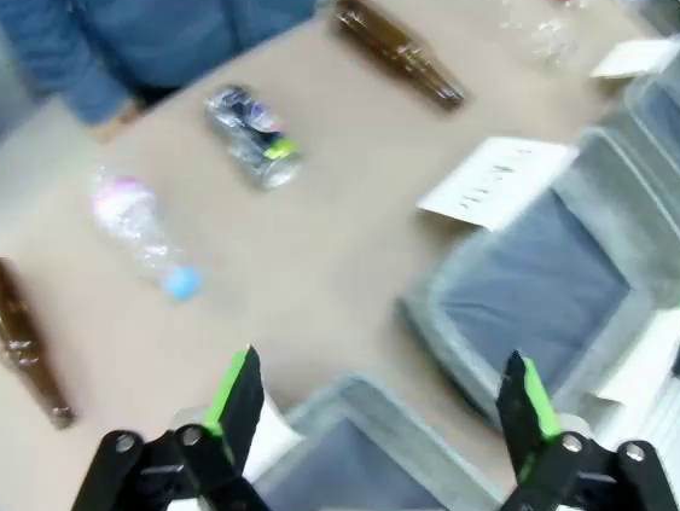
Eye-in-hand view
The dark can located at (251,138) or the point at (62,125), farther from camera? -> point at (62,125)
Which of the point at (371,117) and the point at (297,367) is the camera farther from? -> point at (371,117)
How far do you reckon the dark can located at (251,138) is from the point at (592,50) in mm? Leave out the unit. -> 542
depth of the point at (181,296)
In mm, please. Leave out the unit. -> 386
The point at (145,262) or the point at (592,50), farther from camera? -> point at (592,50)
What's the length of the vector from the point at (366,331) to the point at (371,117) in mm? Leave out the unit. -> 240
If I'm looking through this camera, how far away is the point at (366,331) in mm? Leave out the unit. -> 422
